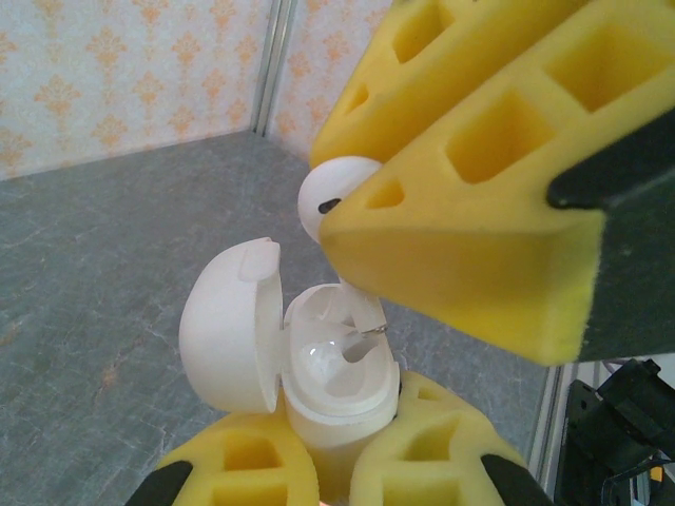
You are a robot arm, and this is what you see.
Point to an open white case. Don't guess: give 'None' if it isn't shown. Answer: (x=338, y=375)
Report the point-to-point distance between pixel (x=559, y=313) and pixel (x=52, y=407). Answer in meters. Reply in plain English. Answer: A straight line from pixel (x=559, y=313) to pixel (x=52, y=407) would be 0.405m long.
